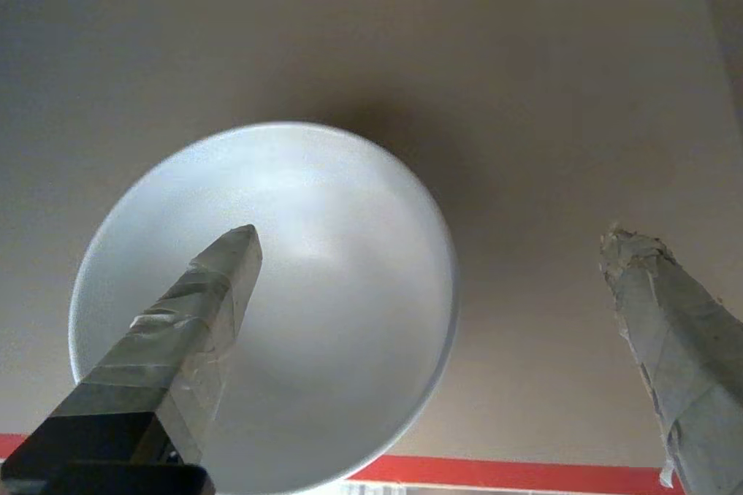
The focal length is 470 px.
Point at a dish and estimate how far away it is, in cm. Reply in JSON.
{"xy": [307, 291], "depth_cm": 18.9}
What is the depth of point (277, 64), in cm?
24.8
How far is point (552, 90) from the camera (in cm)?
23.6
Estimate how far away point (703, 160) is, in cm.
21.9
